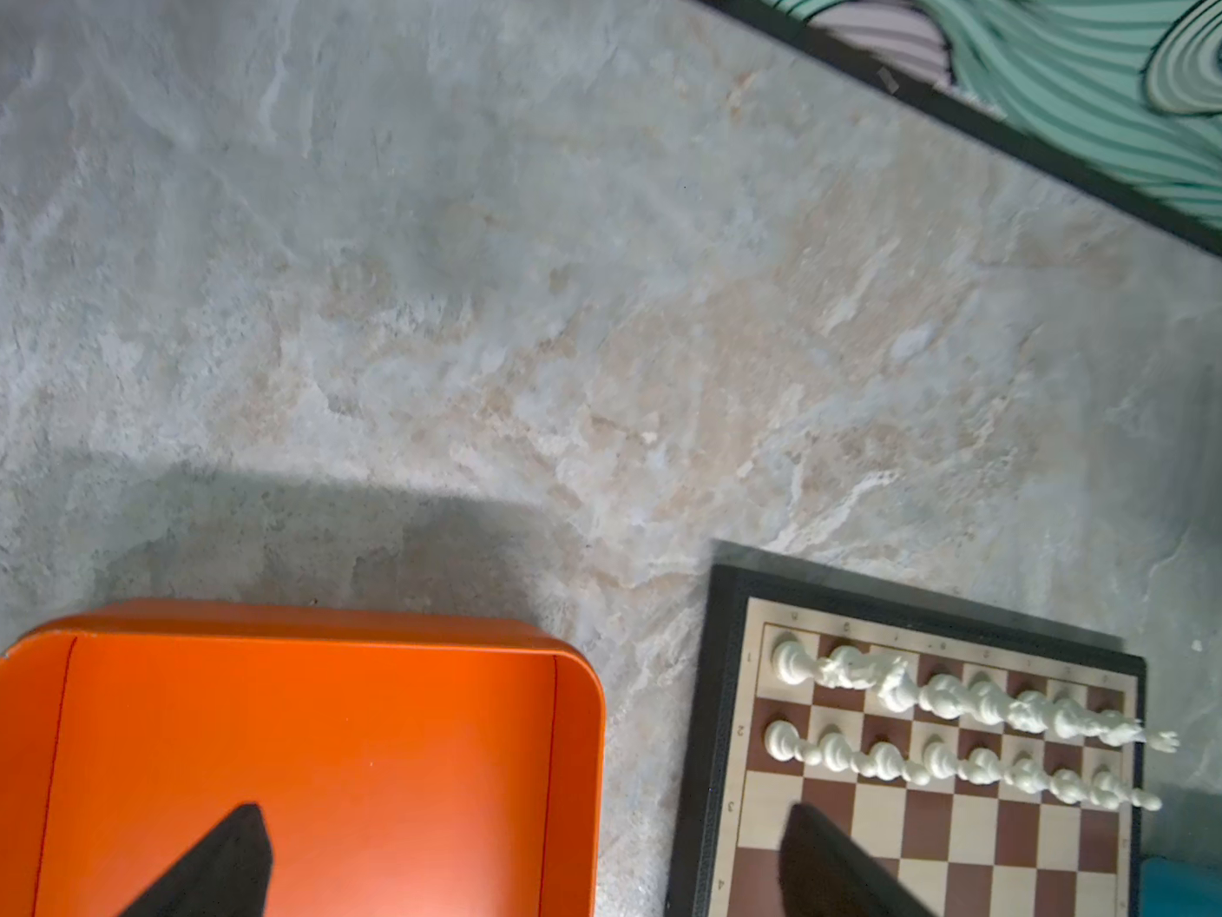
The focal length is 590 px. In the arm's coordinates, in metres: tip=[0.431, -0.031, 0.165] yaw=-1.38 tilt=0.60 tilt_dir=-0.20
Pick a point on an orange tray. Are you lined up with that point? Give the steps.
Orange tray: pixel (410, 735)
Going straight down, the gripper lands at: (422, 662)
Gap right in the image ≈ -0.003 m
Gap up in the image ≈ -0.028 m
Image right, in the arm's axes = (cos(yaw), sin(yaw)) = (cos(-1.38), sin(-1.38)) = (0.190, -0.982)
Image up, in the arm's axes = (-sin(yaw), cos(yaw)) = (0.982, 0.190)
Move = gap right × image right + gap up × image up = -0.003 × (0.190, -0.982) + (-0.028) × (0.982, 0.190) = (-0.028, -0.002) m
New position = tip + move = (0.431, -0.031) + (-0.028, -0.002) = (0.403, -0.033) m
Distance to move = √((-0.028)² + (-0.002)²) = 0.028 m
Lined up (within 0.02 m)? 0.028 ≥ 0.02, so no
